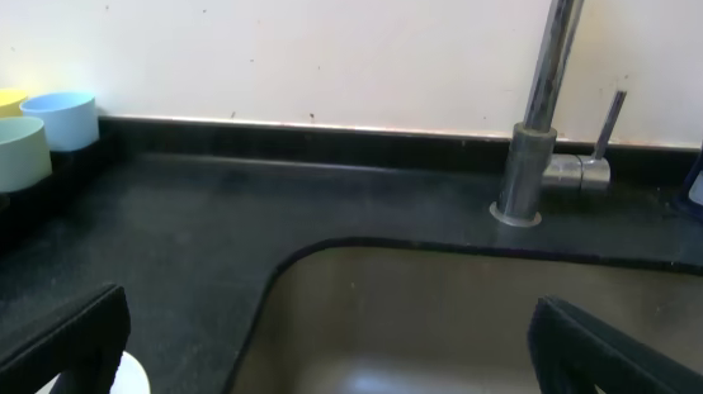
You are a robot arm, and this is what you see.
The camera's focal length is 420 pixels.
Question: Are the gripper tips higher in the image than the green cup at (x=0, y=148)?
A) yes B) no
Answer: B

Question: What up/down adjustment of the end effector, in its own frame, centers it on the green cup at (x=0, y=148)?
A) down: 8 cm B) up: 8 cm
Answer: A

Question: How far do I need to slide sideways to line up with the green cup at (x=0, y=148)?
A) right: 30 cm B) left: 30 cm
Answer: B

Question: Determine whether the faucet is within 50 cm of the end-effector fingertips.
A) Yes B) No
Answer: A

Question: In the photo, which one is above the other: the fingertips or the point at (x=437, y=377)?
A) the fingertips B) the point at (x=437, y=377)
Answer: A

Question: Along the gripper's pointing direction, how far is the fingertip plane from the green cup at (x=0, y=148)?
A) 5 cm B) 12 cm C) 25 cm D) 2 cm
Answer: C

